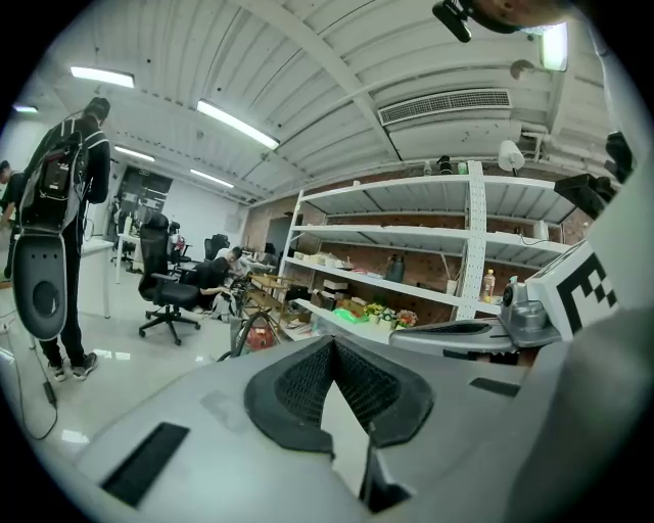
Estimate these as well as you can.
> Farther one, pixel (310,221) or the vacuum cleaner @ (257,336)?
pixel (310,221)
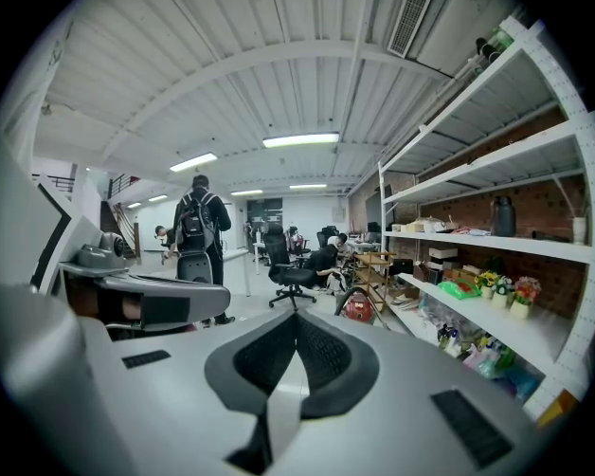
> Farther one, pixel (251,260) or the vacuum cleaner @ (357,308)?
pixel (251,260)
